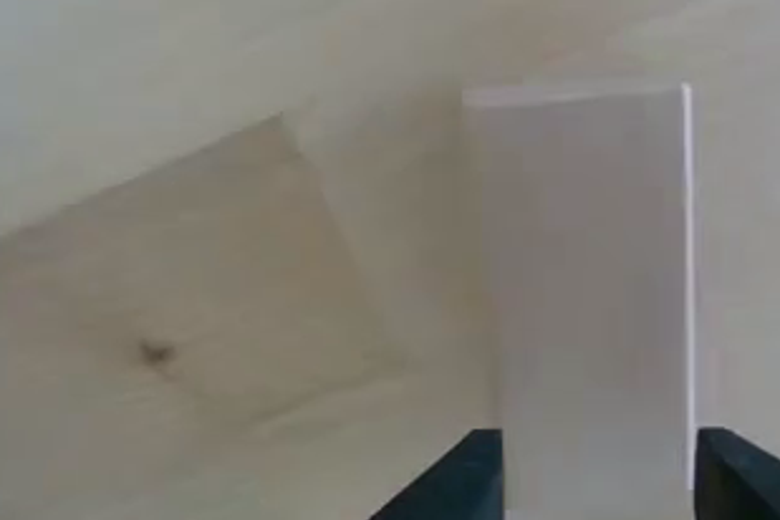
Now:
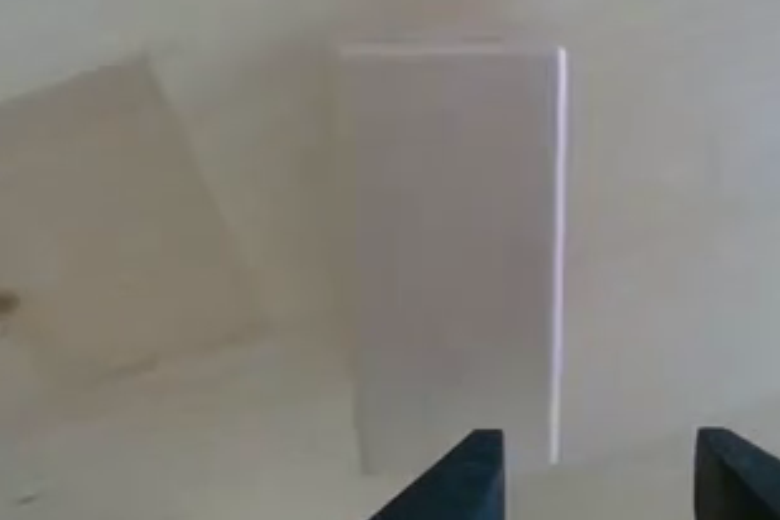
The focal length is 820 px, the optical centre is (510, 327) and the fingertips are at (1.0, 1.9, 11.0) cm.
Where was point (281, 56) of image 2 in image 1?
[409, 106]
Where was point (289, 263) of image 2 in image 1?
[423, 301]
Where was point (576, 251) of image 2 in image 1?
[709, 270]
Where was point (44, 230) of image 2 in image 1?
[195, 286]
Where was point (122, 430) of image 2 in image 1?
[273, 467]
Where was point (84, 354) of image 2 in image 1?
[236, 398]
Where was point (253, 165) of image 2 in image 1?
[386, 211]
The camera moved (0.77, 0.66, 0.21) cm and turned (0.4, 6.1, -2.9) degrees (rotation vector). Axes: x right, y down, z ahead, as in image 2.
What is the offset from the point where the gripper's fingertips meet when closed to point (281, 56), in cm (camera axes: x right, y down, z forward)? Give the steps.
Match in image 1: (409, 106)
Lens distortion: small
Corrected for the turn = (409, 106) rotated by (-0.4, -6.1, 2.9) degrees = (331, 101)
Disparity in x = 331 - 281 = 50 px
Pixels from centre = 331 - 510 = -179 px
Depth = (focal length * move right - pixels from centre * move ahead) / disparity = (820 * 0.77 - (-179) * 0.21) / 50 = (631.4 - (-37.59)) / 50 = 668.99 / 50 = 13.4 cm
Right of the camera = (x - centre x) * depth / focal length = (281 - 510) * 13.4 / 820 = -3.7 cm
Down from the camera = (y - centre y) * depth / focal length = (56 - 327) * 13.4 / 820 = -4.4 cm
From the fingertips = (right, down, depth) - fingertips = (-3.7, -4.4, 13.4) - (1.0, 1.9, 11.0) = (-4.7, -6.3, 2.4) cm
Between the fingers? no
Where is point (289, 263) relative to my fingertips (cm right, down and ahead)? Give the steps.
Match in image 1: (423, 301)
Lens distortion: small
Corrected for the turn = (423, 301) rotated by (-0.4, -6.1, 2.9) degrees = (335, 300)
Disparity in x = 335 - 289 = 46 px
Pixels from centre = 335 - 510 = -175 px
Depth = (focal length * move right - pixels from centre * move ahead) / disparity = (820 * 0.77 - (-175) * 0.21) / 46 = (631.4 - (-36.75)) / 46 = 668.15 / 46 = 14.5 cm
Right of the camera = (x - centre x) * depth / focal length = (289 - 510) * 14.5 / 820 = -3.9 cm
Down from the camera = (y - centre y) * depth / focal length = (263 - 327) * 14.5 / 820 = -1.1 cm
From the fingertips = (right, down, depth) - fingertips = (-3.9, -1.1, 14.5) - (1.0, 1.9, 11.0) = (-4.9, -3.0, 3.5) cm
Between the fingers? no
